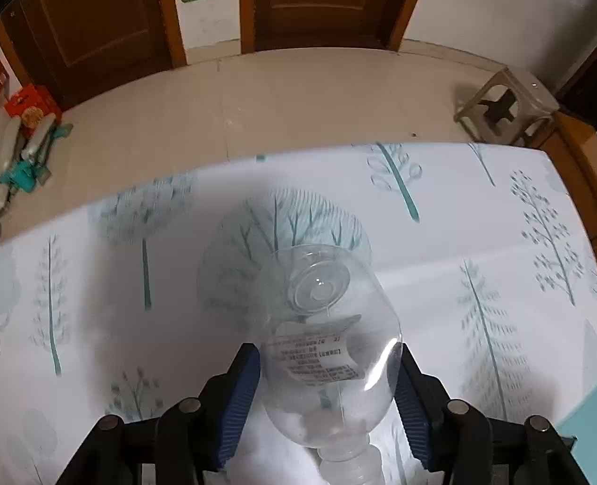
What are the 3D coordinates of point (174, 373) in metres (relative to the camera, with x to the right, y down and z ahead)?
(-0.065, 0.064, 0.128)

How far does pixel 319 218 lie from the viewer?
166 mm

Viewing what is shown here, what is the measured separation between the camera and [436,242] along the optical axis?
0.17 m

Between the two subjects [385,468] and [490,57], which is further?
[490,57]

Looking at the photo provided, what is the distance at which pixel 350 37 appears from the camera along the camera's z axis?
143.7 centimetres

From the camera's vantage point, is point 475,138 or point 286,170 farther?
point 475,138

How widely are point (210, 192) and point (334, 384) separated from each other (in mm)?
129

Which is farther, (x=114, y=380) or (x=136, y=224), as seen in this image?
(x=136, y=224)

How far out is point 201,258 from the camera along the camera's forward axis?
15.2cm

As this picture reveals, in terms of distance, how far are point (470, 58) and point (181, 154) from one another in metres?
1.95

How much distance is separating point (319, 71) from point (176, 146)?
77.1 cm

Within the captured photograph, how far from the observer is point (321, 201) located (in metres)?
0.17

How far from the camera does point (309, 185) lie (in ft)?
0.57

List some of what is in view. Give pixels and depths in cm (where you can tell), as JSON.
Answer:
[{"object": "clear plastic bottle", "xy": [331, 359]}, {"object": "tablecloth", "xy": [486, 222], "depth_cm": 17.5}]

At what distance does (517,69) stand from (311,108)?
37.91 inches

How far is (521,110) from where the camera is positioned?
83.3 cm

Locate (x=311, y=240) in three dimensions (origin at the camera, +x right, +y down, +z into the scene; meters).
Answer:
(0.007, -0.001, 0.160)

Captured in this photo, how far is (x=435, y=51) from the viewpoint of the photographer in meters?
1.44
